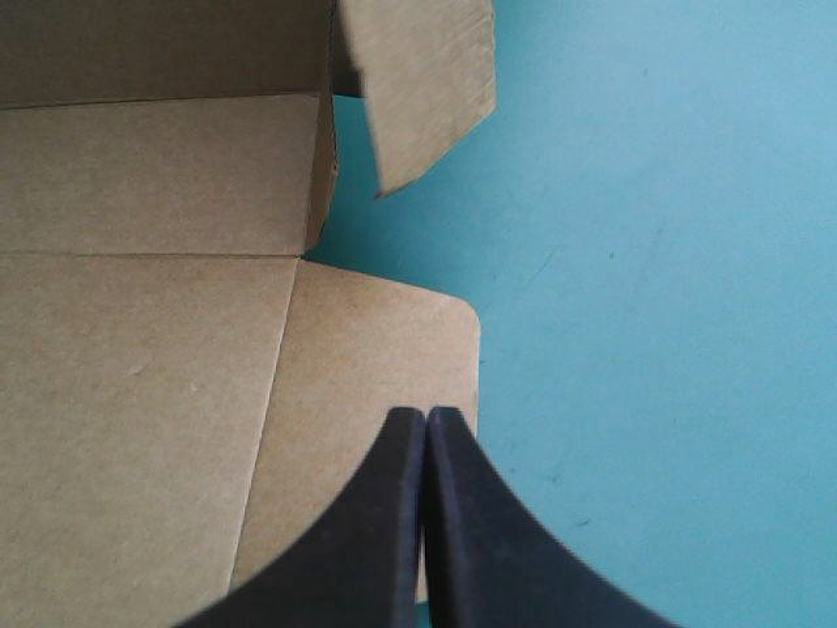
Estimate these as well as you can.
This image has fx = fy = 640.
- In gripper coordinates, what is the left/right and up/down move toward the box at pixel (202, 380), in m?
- You'd move 0.103 m to the left and 0.077 m down.
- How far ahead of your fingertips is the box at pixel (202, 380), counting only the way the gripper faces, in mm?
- 166 mm along the approach axis.
